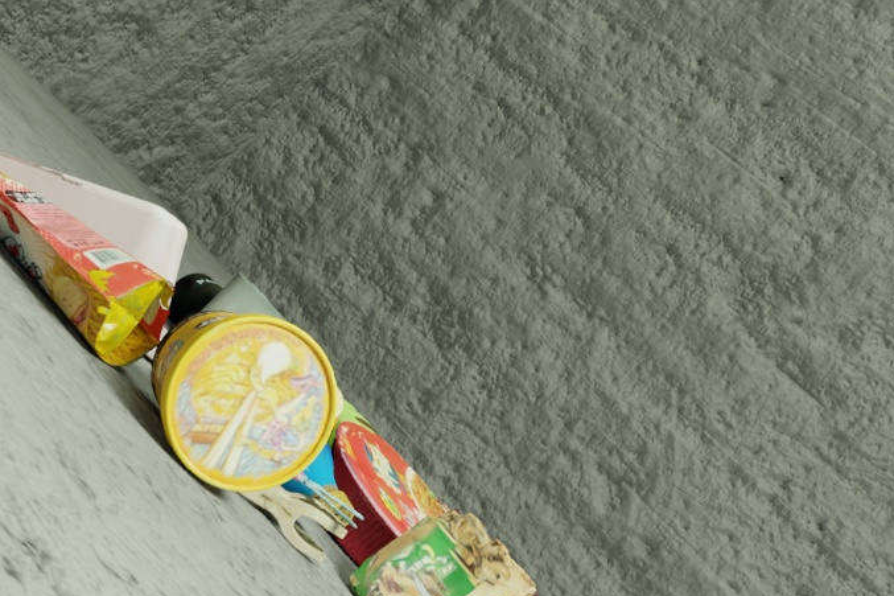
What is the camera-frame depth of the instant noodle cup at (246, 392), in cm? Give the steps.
Edge pixels: (157, 400), (342, 400)
Physical size parallel to the image plane ≈ 12.9 cm
Size in the image = 342 - 157 = 185 px
Focal length ≈ 1210 px
Distance = focal length * physical size / size in the image = 1210 * 12.9 / 185 = 84.4 cm
